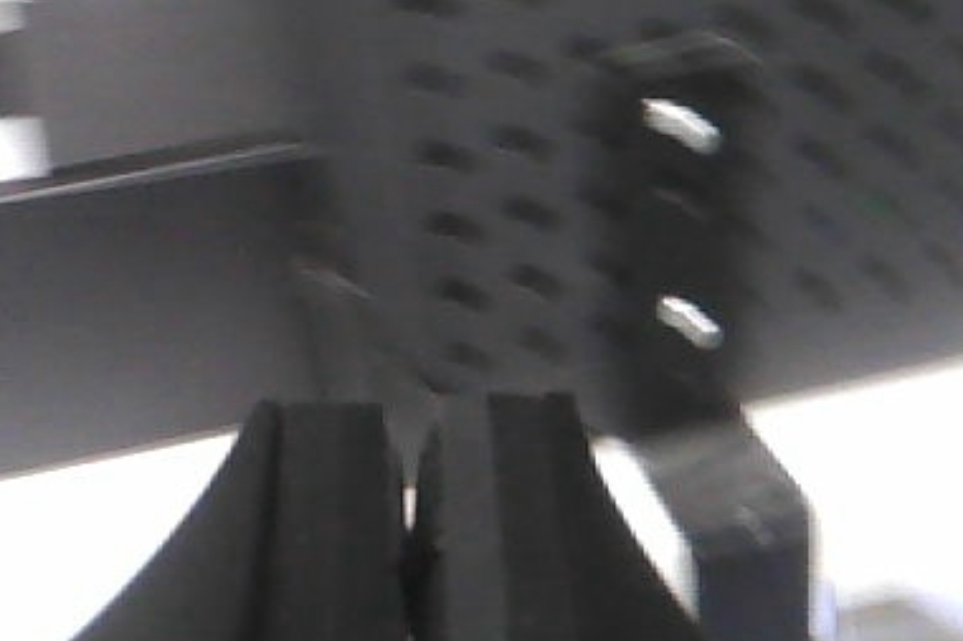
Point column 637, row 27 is 98 millimetres above the table.
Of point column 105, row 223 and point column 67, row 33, point column 105, row 223 is lower.
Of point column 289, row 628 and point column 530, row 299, point column 289, row 628 is higher.
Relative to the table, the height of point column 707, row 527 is 0 millimetres.
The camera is 207 millimetres above the table.
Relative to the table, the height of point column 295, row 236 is 48 millimetres.
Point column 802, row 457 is 0 millimetres above the table.
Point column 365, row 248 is 61 millimetres above the table.
